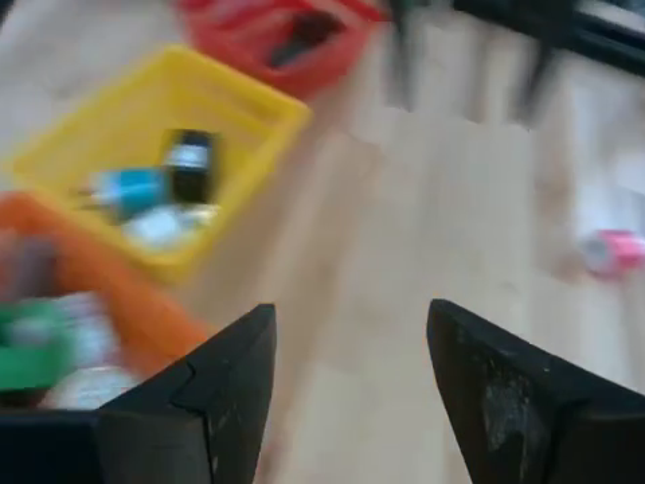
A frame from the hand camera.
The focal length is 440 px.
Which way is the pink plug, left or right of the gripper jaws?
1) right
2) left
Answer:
1)
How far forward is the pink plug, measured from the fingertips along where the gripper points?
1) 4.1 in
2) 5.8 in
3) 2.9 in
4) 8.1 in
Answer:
4)
